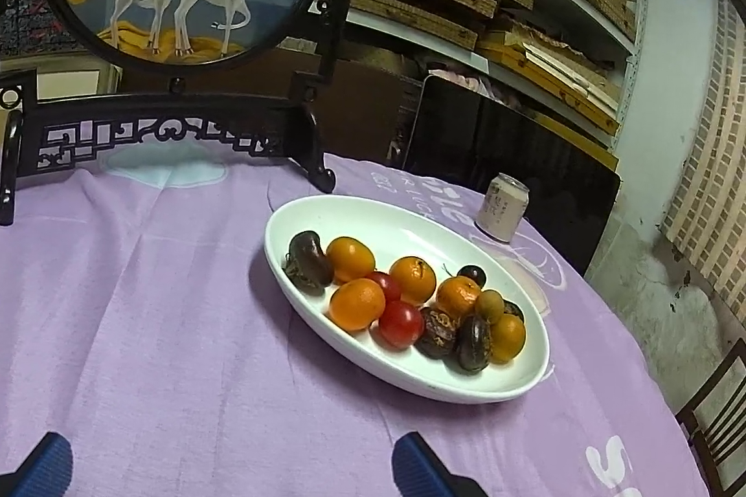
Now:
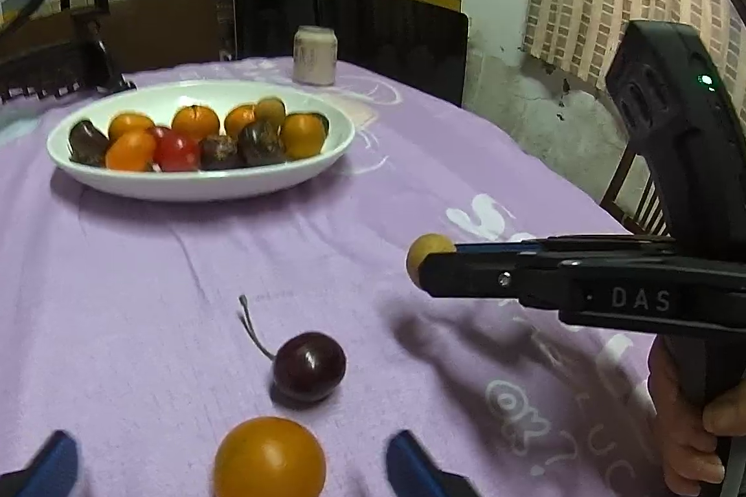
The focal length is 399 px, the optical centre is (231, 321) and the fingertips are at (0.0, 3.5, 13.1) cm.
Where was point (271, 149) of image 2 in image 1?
[486, 354]
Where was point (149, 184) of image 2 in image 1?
[374, 360]
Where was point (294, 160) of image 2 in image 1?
[495, 364]
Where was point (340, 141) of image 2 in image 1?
[539, 362]
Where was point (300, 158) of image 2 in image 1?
[498, 362]
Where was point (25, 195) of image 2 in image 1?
[219, 283]
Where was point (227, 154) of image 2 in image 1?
[445, 342]
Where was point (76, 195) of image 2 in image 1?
[285, 321]
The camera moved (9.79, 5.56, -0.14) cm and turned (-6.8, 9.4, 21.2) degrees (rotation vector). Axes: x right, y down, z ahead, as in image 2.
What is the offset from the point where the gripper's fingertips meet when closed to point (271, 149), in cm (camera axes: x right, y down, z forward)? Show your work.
In image 1: (486, 354)
Lens distortion: too large to triangulate
Estimated depth ≈ 25.4 cm
Right of the camera ≈ 2.8 cm
Down from the camera ≈ -11.8 cm
Offset = (right, down, depth) - fingertips = (2.8, -11.8, 25.4) - (0.0, 3.5, 13.1) = (2.8, -15.3, 12.3) cm
Would closing now pinch that exact spot? no
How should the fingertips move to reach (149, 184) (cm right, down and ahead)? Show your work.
In image 1: (374, 360)
Lens distortion: too large to triangulate
Estimated depth ≈ 22.0 cm
Right of the camera ≈ -4.7 cm
Down from the camera ≈ -8.0 cm
Offset = (right, down, depth) - fingertips = (-4.7, -8.0, 22.0) - (0.0, 3.5, 13.1) = (-4.7, -11.5, 8.9) cm
Would closing now pinch that exact spot? no
